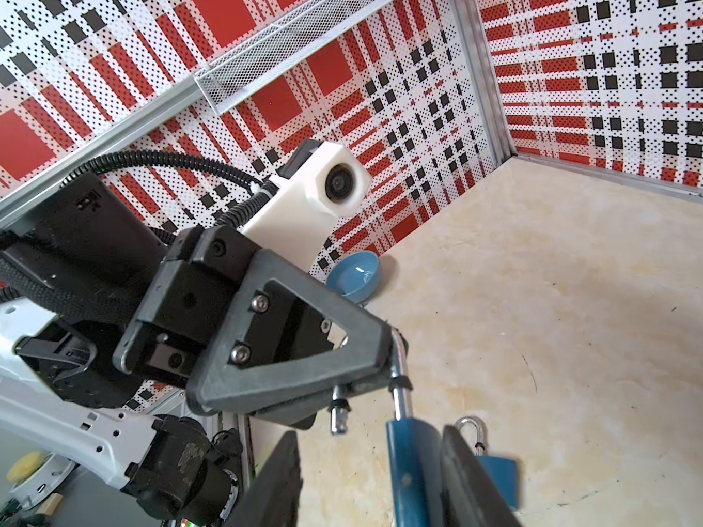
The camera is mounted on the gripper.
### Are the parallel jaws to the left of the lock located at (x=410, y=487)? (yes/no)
Yes

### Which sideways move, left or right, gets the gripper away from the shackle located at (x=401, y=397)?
Left

